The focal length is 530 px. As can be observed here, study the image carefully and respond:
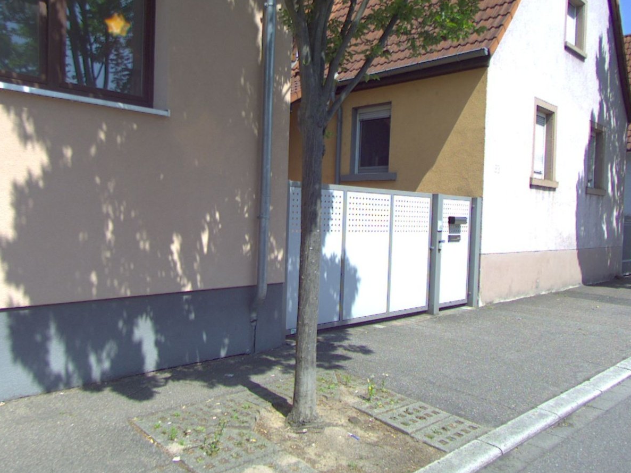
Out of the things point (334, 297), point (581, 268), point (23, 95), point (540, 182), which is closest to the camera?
point (23, 95)

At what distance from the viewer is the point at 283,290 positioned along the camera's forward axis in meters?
5.65

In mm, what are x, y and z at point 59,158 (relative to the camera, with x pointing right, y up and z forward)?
(-1926, 563, 3753)

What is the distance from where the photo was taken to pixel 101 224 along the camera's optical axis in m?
4.05

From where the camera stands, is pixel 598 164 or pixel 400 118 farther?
pixel 598 164

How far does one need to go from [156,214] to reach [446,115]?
6.58 meters

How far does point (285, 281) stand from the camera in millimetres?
5741

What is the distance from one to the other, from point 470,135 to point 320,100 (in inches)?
249

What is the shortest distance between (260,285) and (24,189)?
2.41m

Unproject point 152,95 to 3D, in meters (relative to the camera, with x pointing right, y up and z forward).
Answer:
(-1.46, 1.22, 4.58)

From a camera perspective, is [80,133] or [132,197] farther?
[132,197]

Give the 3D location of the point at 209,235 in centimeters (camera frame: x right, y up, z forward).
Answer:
(-99, 1, 486)

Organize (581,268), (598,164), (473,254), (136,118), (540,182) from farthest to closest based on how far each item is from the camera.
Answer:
(598,164) > (581,268) > (540,182) > (473,254) > (136,118)

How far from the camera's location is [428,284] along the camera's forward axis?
26.7 ft

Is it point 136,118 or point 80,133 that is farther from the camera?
point 136,118

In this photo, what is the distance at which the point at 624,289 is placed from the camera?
40.0 ft

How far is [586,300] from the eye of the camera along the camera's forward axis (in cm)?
1023

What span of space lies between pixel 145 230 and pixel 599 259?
1238cm

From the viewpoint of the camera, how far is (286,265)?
5807 mm

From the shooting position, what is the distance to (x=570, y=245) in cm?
1203

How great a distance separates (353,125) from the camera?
10.9 m

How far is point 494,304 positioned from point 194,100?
6.45 meters

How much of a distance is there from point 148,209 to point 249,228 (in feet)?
3.77
